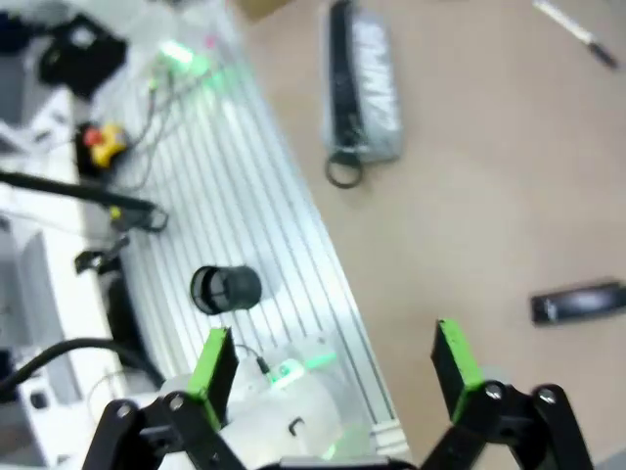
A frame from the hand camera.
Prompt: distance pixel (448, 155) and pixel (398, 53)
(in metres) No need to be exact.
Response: That's roughly 0.15 metres.

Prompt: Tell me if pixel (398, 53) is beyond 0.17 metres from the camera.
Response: Yep

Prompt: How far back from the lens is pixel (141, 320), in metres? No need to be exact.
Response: Roughly 0.70 metres.

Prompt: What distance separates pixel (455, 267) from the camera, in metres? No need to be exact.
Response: It's about 0.38 metres away.

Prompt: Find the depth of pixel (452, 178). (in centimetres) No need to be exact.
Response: 38 centimetres, roughly.

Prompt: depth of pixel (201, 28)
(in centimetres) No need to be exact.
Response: Looks like 69 centimetres.

